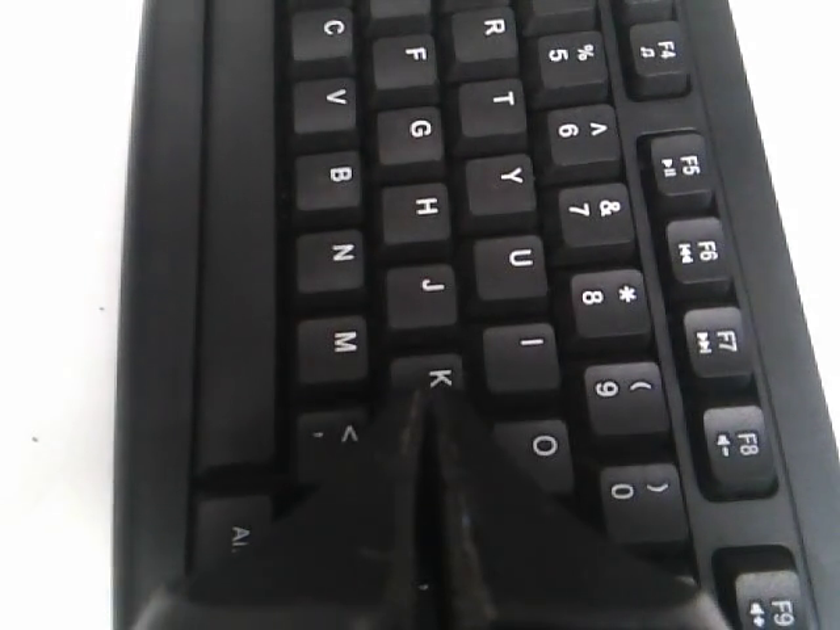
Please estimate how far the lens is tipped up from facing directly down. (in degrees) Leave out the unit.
14
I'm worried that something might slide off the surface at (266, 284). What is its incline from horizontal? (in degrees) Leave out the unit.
4
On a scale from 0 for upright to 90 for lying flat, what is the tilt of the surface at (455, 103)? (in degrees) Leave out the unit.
64
